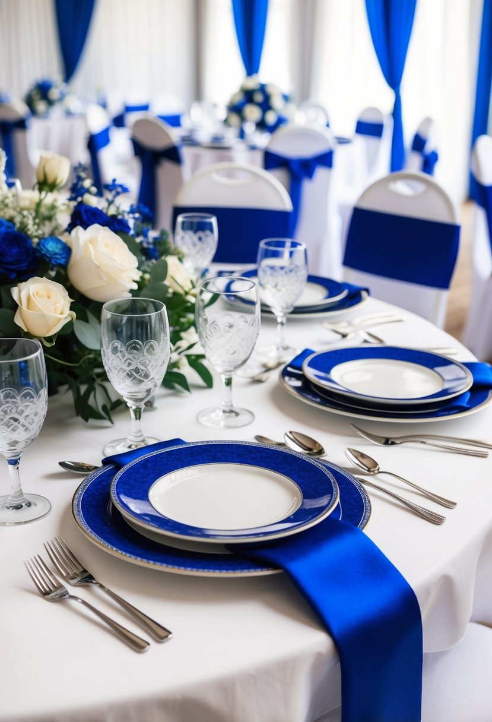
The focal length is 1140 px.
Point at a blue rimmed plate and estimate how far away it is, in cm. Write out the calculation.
Pixel: (176, 557)
Endpoints: (83, 531), (367, 522)
Size in pixels = √((367 − 83)² + (531 − 522)²) = 284 px
Real size ≈ 30.5 cm
Distance from the camera = focal length × real size / size in pixels = 1140 × 30.5 / 284 = 122.4 cm
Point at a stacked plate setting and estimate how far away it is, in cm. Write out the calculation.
Pixel: (213, 504)
Endpoints: (74, 517), (364, 491)
Size in pixels = √((364 − 74)² + (517 − 491)²) = 291 px
Real size ≈ 32.7 cm
Distance from the camera = focal length × real size / size in pixels = 1140 × 32.7 / 291 = 128.1 cm
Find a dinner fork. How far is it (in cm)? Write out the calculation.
Pixel: (426, 441)
Endpoints: (351, 427), (491, 447)
Size in pixels = √((491 − 351)² + (447 − 427)²) = 141 px
Real size ≈ 18.5 cm
Distance from the camera = focal length × real size / size in pixels = 1140 × 18.5 / 141 = 149.6 cm
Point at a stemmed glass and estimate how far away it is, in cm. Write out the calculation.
Pixel: (134, 358)
Endpoints: (131, 448), (136, 298)
Size in pixels = √((136 − 131)² + (448 − 298)²) = 150 px
Real size ≈ 18.1 cm
Distance from the camera = focal length × real size / size in pixels = 1140 × 18.1 / 150 = 137.6 cm
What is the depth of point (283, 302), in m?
1.81
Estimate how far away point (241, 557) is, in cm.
118.7
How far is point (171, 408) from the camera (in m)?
1.60
